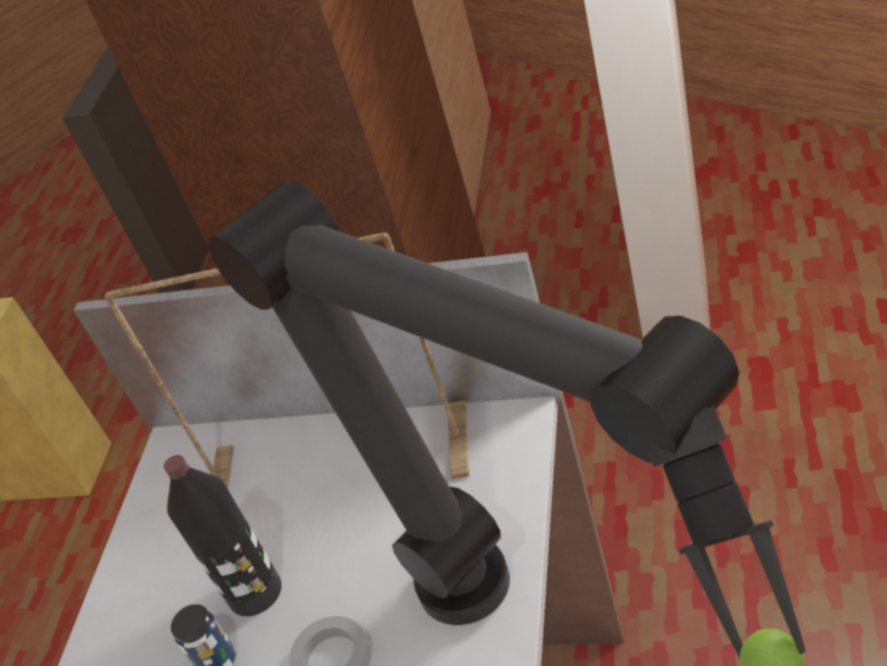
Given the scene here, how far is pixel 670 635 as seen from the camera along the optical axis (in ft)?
7.754

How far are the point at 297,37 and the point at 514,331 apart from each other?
1265 mm

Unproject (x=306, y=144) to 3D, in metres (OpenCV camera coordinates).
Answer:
(-0.295, -0.404, 2.406)

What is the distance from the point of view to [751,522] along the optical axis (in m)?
1.110

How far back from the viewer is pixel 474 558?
1534mm

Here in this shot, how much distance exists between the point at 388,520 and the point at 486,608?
254 mm

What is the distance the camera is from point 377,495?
1804 millimetres

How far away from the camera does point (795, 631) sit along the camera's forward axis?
1.080m

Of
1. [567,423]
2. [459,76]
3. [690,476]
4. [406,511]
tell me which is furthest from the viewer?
[459,76]

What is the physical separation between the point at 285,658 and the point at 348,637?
97 millimetres

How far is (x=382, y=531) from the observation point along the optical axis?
1.748 m

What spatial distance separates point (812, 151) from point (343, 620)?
2399mm

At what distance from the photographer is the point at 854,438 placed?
260.9cm

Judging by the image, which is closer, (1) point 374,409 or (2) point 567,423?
(1) point 374,409

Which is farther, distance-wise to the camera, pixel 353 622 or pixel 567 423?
pixel 567 423

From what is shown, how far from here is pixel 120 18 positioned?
2243 millimetres

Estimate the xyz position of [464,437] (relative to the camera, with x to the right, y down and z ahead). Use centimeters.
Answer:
(3.4, 17.0, 183.3)
